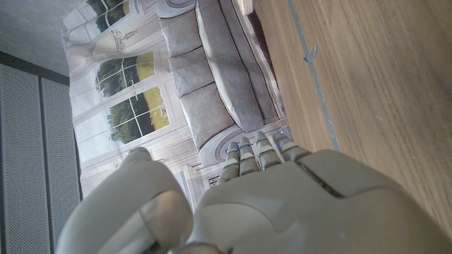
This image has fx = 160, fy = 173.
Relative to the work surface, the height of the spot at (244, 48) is 78 mm.
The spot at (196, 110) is 297 mm above the work surface.
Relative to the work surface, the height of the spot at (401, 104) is 0 mm.
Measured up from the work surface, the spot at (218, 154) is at 257 mm.
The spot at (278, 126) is 36 mm above the work surface.
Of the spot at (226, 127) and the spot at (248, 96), the spot at (226, 127) is higher.
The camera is 129 mm above the work surface.
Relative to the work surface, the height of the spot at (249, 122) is 124 mm.
